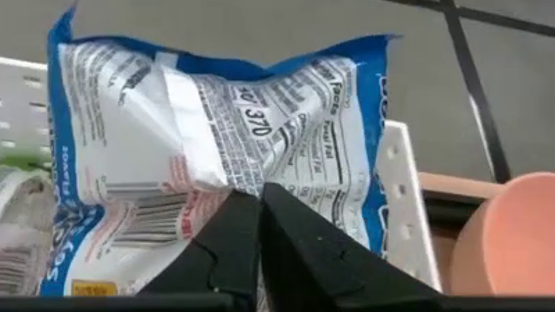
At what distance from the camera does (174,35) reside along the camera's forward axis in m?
1.53

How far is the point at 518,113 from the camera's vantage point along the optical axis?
1885mm

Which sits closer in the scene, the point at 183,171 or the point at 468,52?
the point at 183,171

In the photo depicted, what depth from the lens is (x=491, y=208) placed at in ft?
0.91

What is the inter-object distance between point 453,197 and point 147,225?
0.939 feet

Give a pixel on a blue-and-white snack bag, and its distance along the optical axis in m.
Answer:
(218, 137), 0.111 m

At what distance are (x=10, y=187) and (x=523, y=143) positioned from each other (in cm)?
190.8

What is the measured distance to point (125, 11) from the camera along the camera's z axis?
151.5 centimetres

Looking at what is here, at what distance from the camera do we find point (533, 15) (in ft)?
7.48

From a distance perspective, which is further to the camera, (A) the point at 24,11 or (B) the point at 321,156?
(A) the point at 24,11

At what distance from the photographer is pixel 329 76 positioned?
0.409 ft

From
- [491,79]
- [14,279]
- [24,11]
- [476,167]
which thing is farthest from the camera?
[491,79]

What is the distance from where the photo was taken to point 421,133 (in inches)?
65.49

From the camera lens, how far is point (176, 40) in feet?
4.99

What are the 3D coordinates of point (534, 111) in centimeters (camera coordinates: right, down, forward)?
(101.8, -18.2, 192.0)

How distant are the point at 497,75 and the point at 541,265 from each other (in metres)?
1.82

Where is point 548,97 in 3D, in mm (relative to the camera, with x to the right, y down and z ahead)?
(1111, -246, 1989)

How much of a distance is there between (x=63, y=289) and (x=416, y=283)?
9.0 centimetres
